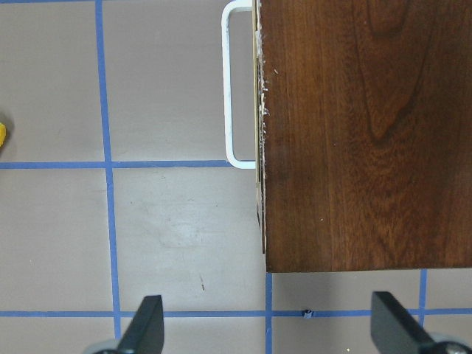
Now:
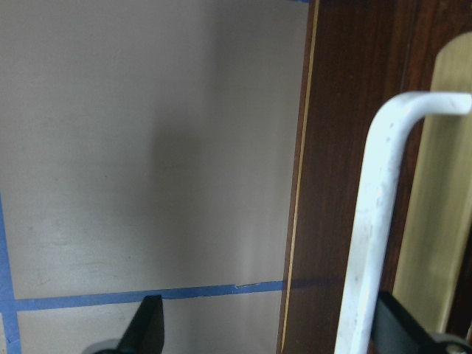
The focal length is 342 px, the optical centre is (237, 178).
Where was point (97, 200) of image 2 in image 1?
[150, 108]
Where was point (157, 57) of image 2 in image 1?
[176, 33]
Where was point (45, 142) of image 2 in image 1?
[127, 78]
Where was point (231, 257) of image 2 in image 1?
[222, 142]
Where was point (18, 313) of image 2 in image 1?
[113, 169]
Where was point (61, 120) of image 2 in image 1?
[134, 67]
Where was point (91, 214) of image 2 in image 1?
[147, 115]
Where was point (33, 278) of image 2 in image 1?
[120, 150]
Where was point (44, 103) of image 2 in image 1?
[127, 60]
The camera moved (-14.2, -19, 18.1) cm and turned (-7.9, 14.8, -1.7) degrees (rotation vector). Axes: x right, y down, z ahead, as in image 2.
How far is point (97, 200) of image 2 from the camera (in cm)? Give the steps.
Match in image 1: (150, 108)
Lens distortion: small
Corrected for the turn = (150, 108) rotated by (7.9, -14.8, 1.7) degrees = (44, 41)
Parallax in y = 41 - 200 = -159 px
Pixels from centre = 41 - 178 = -137 px
Depth = (focal length × move down - pixels from centre × move ahead) / parallax = (342 × (-19) - (-137) × 18.1) / (-159) = (-6498 - (-2479.7)) / (-159) = -4018.3 / (-159) = 25.3 cm
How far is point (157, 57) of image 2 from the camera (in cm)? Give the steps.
Match in image 1: (176, 33)
Lens distortion: small
Corrected for the turn = (176, 33) rotated by (7.9, -14.8, 1.7) degrees = (75, -46)
Parallax in y = -46 - 57 = -103 px
Pixels from centre = -46 - 178 = -224 px
Depth = (focal length × move down - pixels from centre × move ahead) / parallax = (342 × (-19) - (-224) × 18.1) / (-103) = (-6498 - (-4054.4)) / (-103) = -2443.6 / (-103) = 23.7 cm
